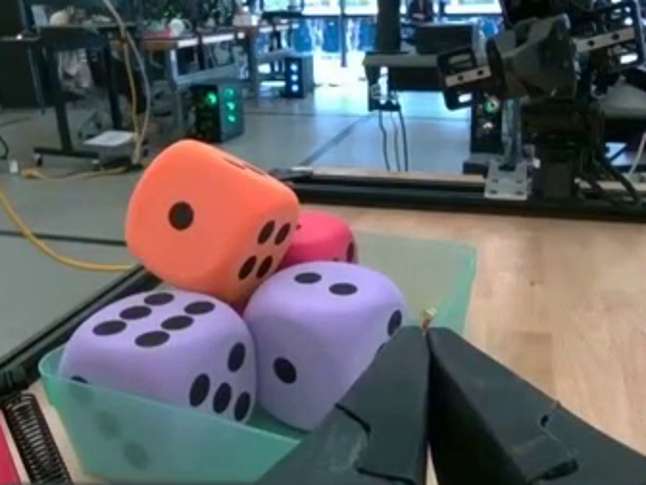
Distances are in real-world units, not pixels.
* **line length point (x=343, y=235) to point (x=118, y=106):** 4.51 m
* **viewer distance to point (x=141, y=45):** 4.29 m
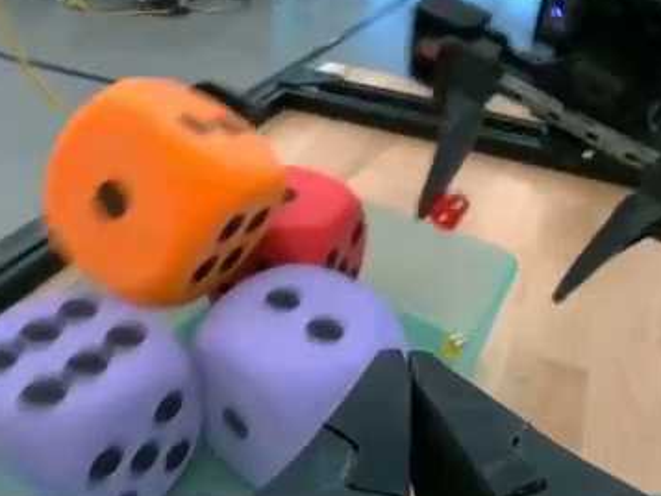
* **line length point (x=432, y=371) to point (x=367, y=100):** 0.60 m
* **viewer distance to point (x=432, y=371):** 0.10 m
